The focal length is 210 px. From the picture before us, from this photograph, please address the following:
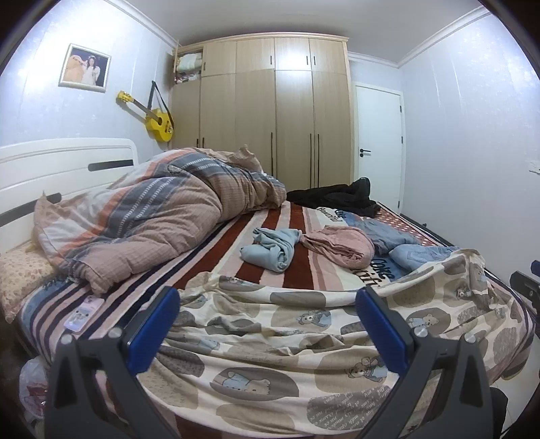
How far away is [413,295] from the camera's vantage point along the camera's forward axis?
1.211 ft

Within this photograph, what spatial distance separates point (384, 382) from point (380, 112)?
3201 millimetres

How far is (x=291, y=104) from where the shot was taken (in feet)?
6.415

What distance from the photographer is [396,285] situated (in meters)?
0.372

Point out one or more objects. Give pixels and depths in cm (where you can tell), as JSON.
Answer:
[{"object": "black garment", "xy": [333, 199], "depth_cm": 123.5}, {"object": "bunched striped duvet", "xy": [144, 220], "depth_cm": 69.4}, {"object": "wardrobe", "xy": [270, 111], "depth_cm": 199.4}, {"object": "white headboard", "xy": [60, 162]}, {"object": "bear-print sheet", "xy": [286, 341], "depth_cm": 30.0}, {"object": "phone", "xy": [82, 312]}]

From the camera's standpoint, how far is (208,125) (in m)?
2.076

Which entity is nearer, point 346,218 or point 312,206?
point 346,218

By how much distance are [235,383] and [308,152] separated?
220.0 cm

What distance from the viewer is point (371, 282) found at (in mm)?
485

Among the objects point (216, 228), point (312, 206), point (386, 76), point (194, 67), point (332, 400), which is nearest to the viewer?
point (332, 400)

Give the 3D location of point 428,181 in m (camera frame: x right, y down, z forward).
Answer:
(2.033, -0.586, 2.014)

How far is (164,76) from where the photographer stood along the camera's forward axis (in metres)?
1.774

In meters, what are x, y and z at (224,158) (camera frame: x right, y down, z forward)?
(-0.234, -0.369, 1.040)

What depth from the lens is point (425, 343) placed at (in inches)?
2.16

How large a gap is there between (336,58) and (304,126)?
1012 mm

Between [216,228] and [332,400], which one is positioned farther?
[216,228]

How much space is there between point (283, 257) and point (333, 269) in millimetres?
152

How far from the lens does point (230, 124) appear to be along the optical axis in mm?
2063
